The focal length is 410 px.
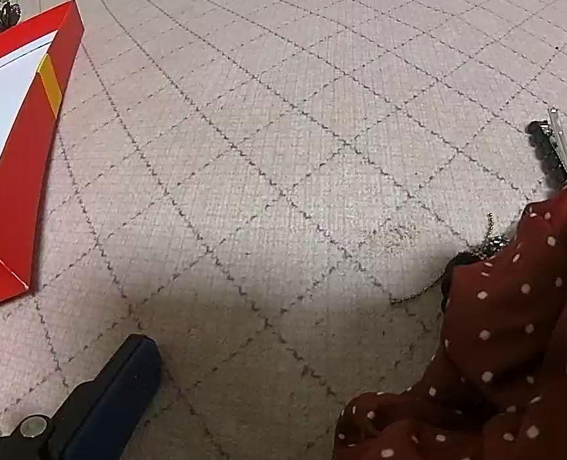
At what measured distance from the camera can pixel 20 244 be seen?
128 mm

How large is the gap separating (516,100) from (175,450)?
0.20m

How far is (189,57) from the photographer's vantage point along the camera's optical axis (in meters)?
0.22

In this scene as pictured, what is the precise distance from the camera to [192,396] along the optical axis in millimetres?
105

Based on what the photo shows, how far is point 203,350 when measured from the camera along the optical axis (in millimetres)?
113

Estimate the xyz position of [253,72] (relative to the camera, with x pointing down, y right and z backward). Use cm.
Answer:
(-8.1, -1.7, -19.7)

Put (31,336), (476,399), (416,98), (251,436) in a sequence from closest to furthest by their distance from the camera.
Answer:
(476,399) < (251,436) < (31,336) < (416,98)

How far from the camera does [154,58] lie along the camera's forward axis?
0.735ft

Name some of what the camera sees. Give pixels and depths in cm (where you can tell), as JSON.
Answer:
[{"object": "quilted pink bed", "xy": [336, 79], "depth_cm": 18.4}, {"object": "red dotted scrunchie", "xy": [553, 375]}]

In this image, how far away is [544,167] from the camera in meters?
0.14

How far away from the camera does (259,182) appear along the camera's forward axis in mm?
150

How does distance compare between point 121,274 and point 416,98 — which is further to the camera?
point 416,98

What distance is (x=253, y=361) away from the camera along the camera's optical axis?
4.32 inches

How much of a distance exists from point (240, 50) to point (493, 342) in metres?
0.20

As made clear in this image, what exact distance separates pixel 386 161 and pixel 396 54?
0.272 feet

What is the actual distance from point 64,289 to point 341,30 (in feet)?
0.65

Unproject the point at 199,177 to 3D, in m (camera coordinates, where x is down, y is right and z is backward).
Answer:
(-0.020, -0.033, -0.156)

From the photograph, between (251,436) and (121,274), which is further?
(121,274)
